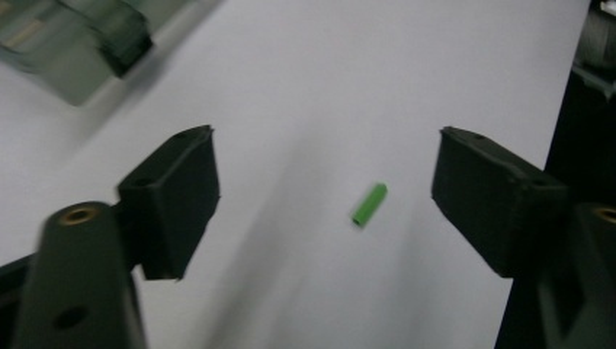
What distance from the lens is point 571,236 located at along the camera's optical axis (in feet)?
0.22

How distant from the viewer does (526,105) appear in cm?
20.0

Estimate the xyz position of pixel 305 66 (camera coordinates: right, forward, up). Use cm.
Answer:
(-0.1, 18.7, 6.4)

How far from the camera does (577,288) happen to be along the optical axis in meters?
0.06

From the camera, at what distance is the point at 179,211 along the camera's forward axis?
0.08 metres

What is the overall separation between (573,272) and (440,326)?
9.6 cm

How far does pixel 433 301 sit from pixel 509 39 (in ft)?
0.61

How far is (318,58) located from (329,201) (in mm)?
88

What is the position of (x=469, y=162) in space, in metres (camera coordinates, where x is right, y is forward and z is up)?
(0.047, 0.090, 0.004)

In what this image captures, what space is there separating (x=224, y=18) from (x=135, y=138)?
0.300 ft

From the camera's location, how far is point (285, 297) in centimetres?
14.1

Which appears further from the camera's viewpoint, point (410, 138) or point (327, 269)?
point (410, 138)

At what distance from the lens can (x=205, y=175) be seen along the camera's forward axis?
3.83 inches

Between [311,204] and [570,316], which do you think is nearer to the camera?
[570,316]

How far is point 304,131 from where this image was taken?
171 mm

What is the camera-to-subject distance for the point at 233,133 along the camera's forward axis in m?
0.17

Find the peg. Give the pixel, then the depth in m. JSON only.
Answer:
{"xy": [371, 204], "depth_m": 0.157}

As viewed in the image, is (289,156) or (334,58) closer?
(289,156)
